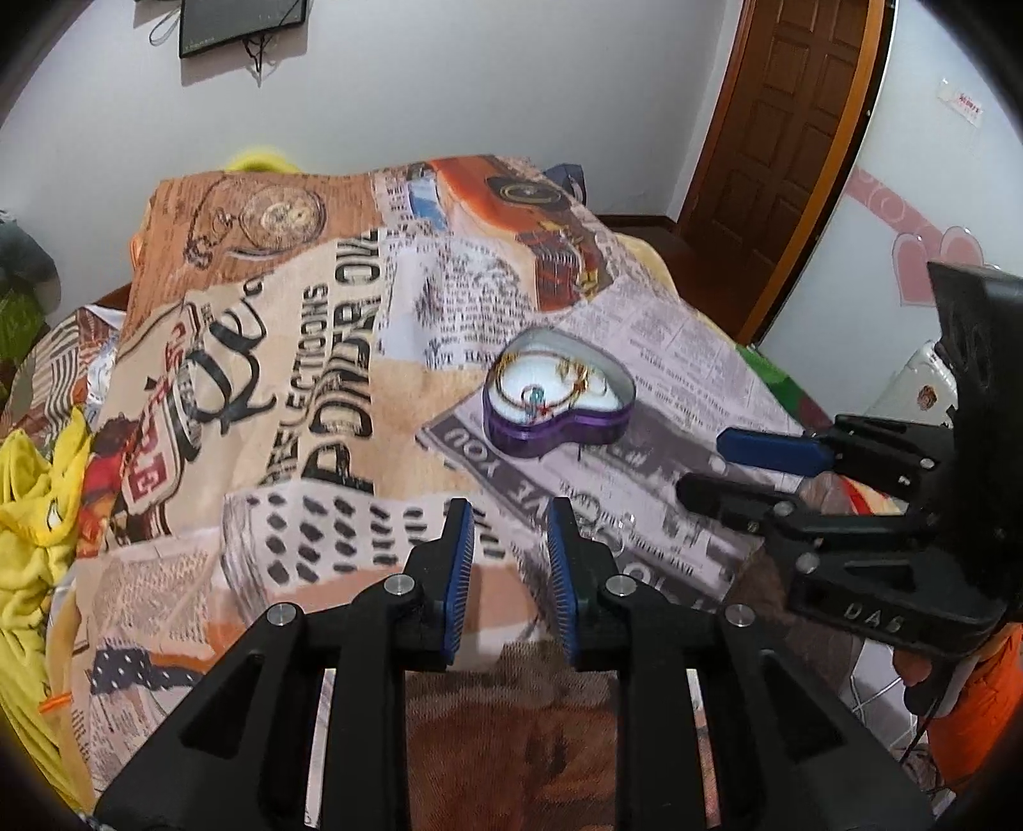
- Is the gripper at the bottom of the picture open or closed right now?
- The gripper is open, with a gap between its two fingers.
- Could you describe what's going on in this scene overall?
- A gripper with dark arms and blue-lined fingers is reaching over a surface covered with a cloth printed with text and vintage pictures. A purple heart-shaped container with jewelry-like items inside sits on the cloth, and a second gripper comes in from the right. Behind them are pale walls and a brown door.
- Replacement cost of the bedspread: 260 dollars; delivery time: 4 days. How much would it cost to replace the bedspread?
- 260 dollars
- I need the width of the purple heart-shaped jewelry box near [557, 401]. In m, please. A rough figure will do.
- 0.10m
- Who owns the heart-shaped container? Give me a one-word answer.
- Unknown
